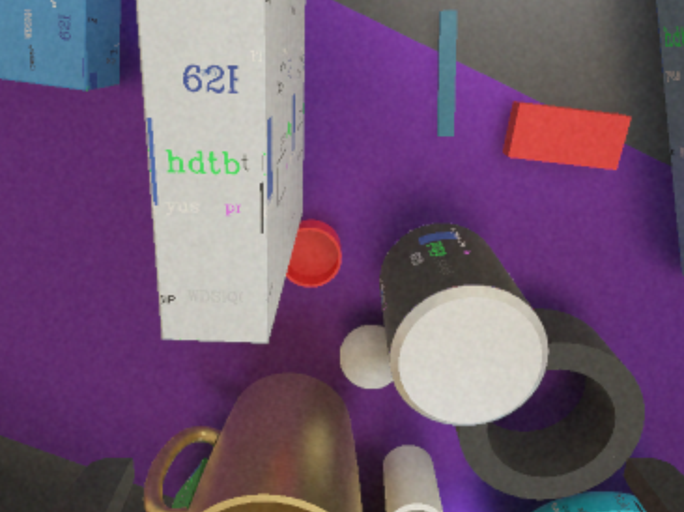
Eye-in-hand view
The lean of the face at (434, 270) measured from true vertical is 0 deg.
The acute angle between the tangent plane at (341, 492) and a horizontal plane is 88 deg.
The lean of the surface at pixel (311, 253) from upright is 90 deg.
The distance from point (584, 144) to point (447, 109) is 0.08 m.
